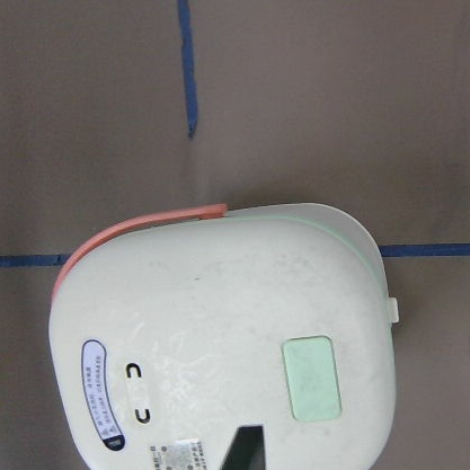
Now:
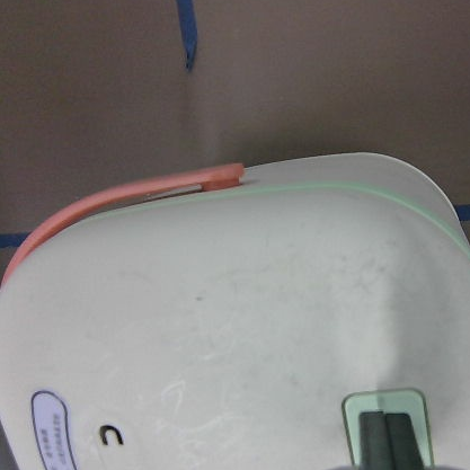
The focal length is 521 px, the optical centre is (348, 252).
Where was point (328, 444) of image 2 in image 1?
[272, 373]
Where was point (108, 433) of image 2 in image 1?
[132, 369]
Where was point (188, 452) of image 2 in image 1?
[183, 380]
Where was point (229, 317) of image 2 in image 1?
[215, 290]
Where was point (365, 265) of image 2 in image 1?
[297, 260]
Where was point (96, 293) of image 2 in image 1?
[133, 275]
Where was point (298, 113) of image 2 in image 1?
[269, 174]
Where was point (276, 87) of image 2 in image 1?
[254, 155]
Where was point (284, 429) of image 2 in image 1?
[245, 363]
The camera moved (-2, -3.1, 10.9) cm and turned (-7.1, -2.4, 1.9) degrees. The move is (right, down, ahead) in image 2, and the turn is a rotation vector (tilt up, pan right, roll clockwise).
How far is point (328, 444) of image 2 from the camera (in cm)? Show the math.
Same point in image 1: (272, 373)
Lens distortion: small
With the camera's turn undone = (272, 373) rotated by (7.1, 2.4, -1.9) degrees = (298, 308)
Parallax in y = 308 - 444 = -136 px
Pixels from centre = 308 - 252 = 56 px
Depth = (focal length × move down - pixels from centre × move ahead) / parallax = (521 × (-3.1) - 56 × 10.9) / (-136) = (-1615.1 - 610.4) / (-136) = -2225.5 / (-136) = 16.4 cm
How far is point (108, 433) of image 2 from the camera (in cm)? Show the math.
Same point in image 1: (132, 369)
Lens distortion: small
With the camera's turn undone = (132, 369) rotated by (7.1, 2.4, -1.9) degrees = (164, 308)
Parallax in y = 308 - 433 = -125 px
Pixels from centre = 308 - 252 = 56 px
Depth = (focal length × move down - pixels from centre × move ahead) / parallax = (521 × (-3.1) - 56 × 10.9) / (-125) = (-1615.1 - 610.4) / (-125) = -2225.5 / (-125) = 17.8 cm
